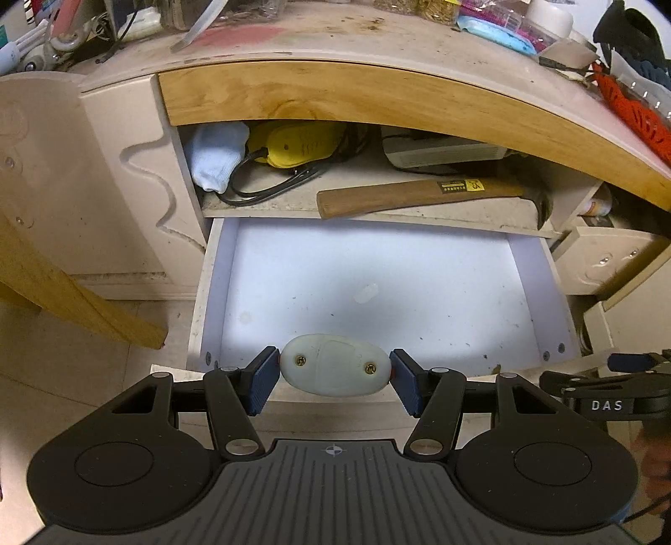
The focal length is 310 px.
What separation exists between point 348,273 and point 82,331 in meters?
0.45

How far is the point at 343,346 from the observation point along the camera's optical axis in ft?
0.45

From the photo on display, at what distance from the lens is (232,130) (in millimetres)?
253

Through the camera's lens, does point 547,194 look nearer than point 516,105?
No

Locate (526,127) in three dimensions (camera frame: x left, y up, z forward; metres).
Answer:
(-0.155, 0.124, 0.191)

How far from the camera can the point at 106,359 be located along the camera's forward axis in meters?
0.38

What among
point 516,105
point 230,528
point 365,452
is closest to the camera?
point 230,528

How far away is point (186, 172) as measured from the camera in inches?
9.54

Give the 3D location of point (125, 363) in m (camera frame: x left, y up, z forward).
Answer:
(0.309, -0.120, 0.381)

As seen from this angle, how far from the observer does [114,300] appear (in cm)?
42.7

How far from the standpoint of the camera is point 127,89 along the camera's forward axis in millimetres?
148

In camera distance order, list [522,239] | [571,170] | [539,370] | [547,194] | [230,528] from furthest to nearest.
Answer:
[522,239]
[547,194]
[571,170]
[539,370]
[230,528]

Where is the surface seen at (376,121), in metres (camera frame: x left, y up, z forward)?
(-0.031, 0.115, 0.200)

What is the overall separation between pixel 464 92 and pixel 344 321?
9.95 inches

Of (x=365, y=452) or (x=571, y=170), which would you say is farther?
(x=571, y=170)

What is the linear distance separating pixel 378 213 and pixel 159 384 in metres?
0.27

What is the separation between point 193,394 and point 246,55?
0.622 feet

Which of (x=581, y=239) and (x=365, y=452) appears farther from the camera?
(x=581, y=239)

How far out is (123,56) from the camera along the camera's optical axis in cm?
16.0

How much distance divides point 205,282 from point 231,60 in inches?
7.59

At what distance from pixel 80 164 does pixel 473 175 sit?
43.9 centimetres

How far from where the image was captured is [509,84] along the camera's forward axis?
0.17m

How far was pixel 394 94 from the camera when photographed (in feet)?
0.59
